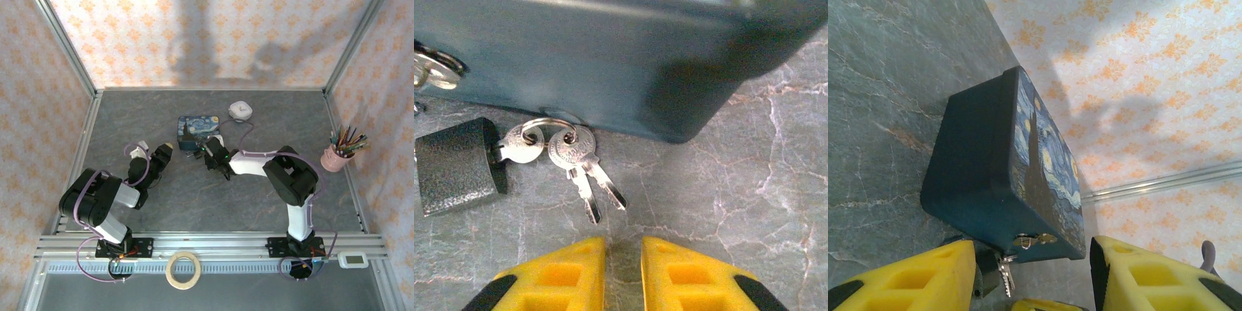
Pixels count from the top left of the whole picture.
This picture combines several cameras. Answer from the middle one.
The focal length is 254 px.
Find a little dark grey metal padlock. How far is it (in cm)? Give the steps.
Pixel: (456, 165)
Edge pixels: (447, 128), (470, 203)
Size in the image = sqrt((470 - 447)**2 + (203 - 128)**2) = 78 px
True size ~ 3.0 cm
Depth = focal length * true size / size in the image = 254 * 3.0 / 78 = 9.8 cm
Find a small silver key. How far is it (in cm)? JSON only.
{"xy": [521, 143], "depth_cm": 9.8}
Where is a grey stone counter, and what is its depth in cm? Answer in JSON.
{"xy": [725, 181], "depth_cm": 9.8}
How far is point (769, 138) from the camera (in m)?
0.100
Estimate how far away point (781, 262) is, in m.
0.092
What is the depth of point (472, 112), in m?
0.110
